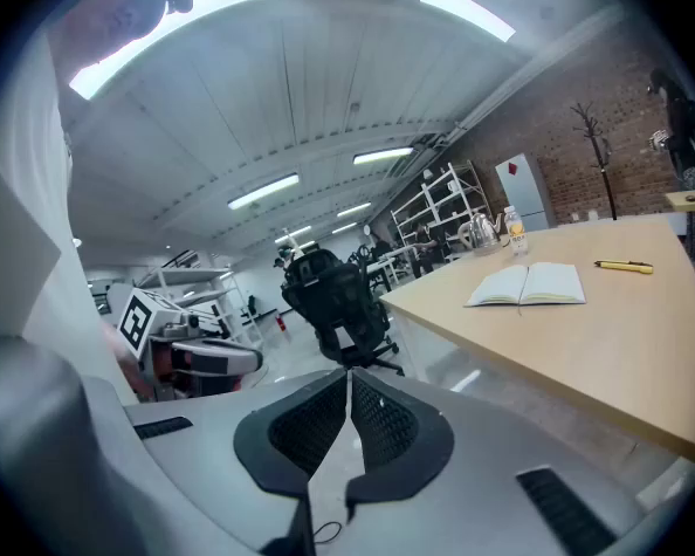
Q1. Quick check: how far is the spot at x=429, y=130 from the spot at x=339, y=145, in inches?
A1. around 69.8 inches

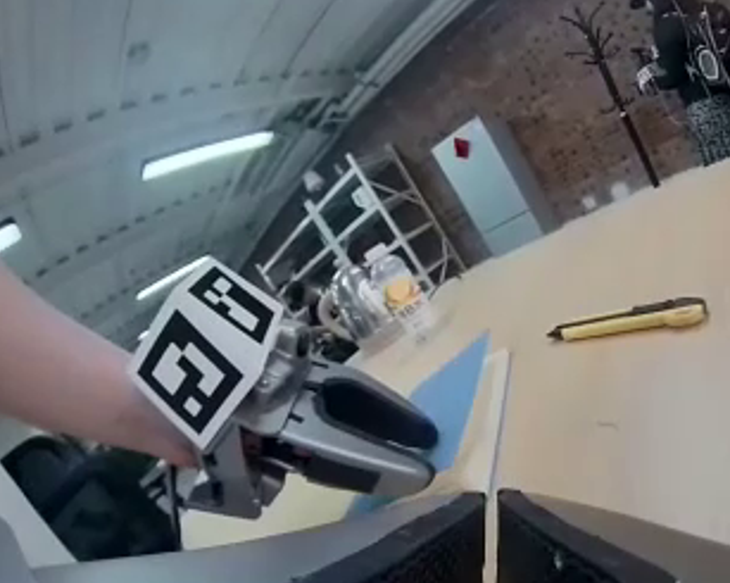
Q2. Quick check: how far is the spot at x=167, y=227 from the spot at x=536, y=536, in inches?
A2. around 191.0 inches

